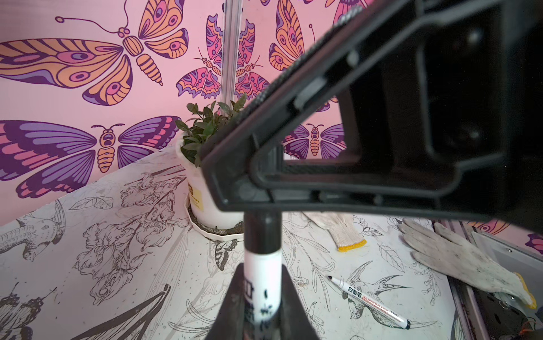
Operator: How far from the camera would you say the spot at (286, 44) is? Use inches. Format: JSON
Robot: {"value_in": 21.0}
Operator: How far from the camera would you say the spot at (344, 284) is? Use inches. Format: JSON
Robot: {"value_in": 12.6}
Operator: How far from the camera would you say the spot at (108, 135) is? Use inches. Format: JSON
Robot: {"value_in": 16.1}
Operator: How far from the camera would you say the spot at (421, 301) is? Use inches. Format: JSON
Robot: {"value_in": 13.1}
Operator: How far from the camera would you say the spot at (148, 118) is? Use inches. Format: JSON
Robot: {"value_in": 18.8}
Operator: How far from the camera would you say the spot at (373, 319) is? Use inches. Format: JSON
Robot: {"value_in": 11.7}
